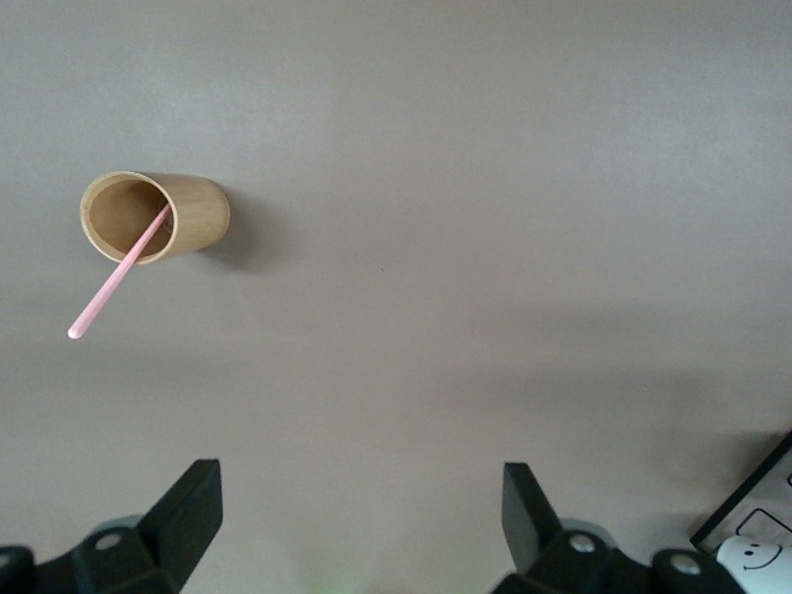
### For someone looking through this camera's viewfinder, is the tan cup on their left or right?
Left

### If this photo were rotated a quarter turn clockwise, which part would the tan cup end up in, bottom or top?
Top

